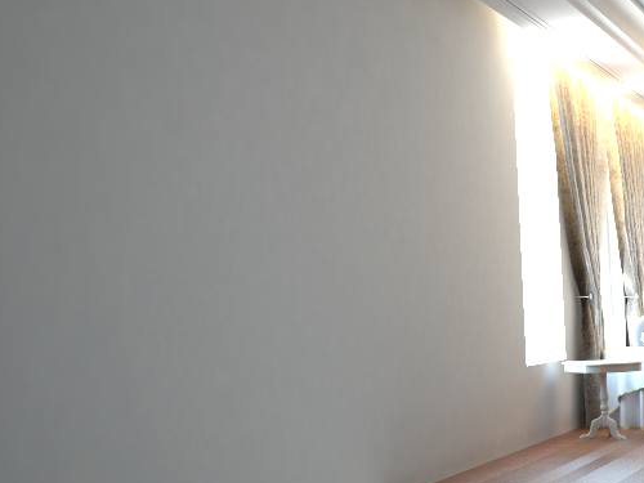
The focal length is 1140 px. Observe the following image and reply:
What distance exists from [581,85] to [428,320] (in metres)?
5.30

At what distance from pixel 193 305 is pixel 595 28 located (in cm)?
640

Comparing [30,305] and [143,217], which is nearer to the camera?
[30,305]

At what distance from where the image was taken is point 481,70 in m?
10.6

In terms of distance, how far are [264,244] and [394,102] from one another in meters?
2.30

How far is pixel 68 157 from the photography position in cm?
541

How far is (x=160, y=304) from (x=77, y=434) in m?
0.87

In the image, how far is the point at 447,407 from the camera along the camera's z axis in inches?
369

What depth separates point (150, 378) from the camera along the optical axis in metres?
5.89

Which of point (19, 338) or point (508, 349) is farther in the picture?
point (508, 349)

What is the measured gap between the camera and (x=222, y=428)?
6.45m

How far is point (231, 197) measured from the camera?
663 cm

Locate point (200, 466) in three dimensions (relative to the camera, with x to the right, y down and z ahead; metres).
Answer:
(-0.65, 1.20, 6.25)

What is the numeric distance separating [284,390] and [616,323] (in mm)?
8946

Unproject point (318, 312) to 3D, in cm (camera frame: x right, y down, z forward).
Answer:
(-2, 46, 751)

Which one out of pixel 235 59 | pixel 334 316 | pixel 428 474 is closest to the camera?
pixel 235 59

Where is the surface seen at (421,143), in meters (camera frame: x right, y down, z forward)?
(0.81, -0.79, 9.19)

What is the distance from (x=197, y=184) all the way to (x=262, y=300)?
0.92m

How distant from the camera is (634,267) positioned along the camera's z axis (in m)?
15.0

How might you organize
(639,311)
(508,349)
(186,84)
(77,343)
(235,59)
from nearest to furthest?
(77,343), (186,84), (235,59), (508,349), (639,311)

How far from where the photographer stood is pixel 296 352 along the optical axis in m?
7.23

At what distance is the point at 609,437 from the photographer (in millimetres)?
11675
